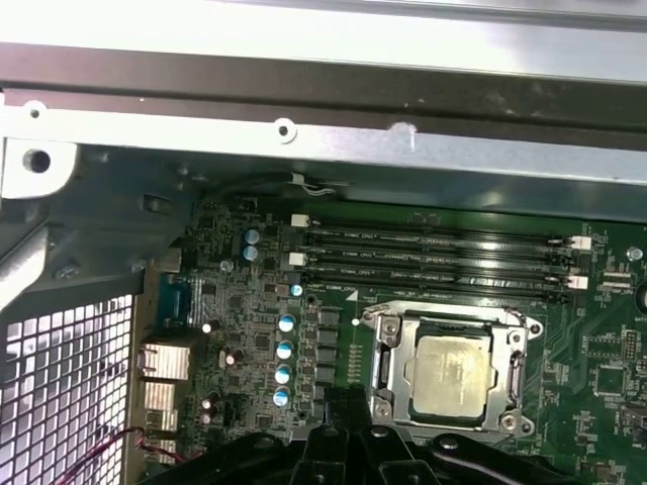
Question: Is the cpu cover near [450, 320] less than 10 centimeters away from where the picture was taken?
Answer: no

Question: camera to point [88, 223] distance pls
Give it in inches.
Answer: 4.4 inches

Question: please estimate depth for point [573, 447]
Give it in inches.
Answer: 8.8 inches

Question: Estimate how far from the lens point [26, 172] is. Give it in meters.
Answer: 0.081 meters

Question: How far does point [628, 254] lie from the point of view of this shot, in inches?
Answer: 8.7 inches

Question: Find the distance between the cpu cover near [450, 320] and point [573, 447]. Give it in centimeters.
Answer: 10.1 centimeters

